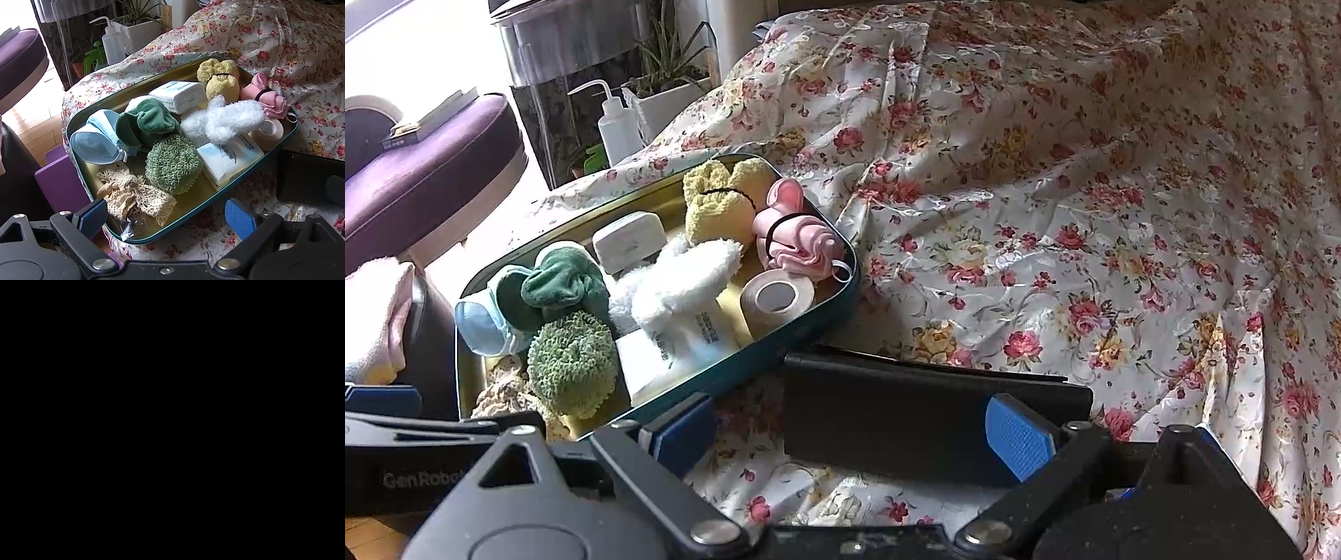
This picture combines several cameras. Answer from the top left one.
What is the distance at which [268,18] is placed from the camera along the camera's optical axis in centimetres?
35.1

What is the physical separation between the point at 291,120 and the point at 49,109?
3.330 feet

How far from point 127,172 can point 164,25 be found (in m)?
0.501

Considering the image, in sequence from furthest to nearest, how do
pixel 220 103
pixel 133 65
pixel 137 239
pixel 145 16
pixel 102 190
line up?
1. pixel 145 16
2. pixel 133 65
3. pixel 220 103
4. pixel 102 190
5. pixel 137 239

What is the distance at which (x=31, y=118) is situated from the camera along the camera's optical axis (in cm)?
89.3

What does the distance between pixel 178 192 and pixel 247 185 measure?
0.095 meters

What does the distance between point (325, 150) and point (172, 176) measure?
26.4cm

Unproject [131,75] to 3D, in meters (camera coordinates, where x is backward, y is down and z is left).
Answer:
(-0.387, -0.123, 0.077)

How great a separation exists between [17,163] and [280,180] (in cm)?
54.7

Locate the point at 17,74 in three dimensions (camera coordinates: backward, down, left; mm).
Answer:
(-563, -234, 525)

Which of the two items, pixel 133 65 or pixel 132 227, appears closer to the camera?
pixel 132 227

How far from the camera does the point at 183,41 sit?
0.410 metres

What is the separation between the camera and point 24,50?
0.564m

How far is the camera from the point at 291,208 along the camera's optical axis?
244 mm

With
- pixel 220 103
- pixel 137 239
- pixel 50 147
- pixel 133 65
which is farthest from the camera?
pixel 50 147

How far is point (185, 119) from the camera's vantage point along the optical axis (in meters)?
0.273

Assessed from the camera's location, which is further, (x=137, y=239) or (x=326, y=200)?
(x=326, y=200)

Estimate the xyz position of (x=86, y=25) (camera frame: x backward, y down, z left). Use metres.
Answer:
(-0.865, -0.562, 0.411)

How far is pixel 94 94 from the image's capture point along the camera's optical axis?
0.371 metres

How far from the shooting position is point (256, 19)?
0.353 meters

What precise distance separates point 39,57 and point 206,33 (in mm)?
642

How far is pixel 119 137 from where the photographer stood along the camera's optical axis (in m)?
0.238

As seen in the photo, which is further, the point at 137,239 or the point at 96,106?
the point at 96,106
